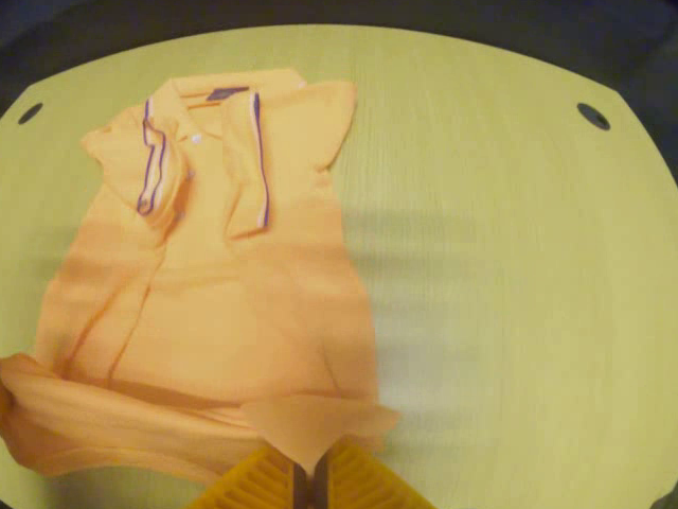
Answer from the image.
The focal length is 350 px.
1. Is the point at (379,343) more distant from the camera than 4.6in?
yes
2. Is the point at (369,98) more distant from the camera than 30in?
no
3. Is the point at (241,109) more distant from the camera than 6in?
yes
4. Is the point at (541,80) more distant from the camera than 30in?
no
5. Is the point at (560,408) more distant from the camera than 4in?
yes
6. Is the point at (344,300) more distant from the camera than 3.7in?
yes
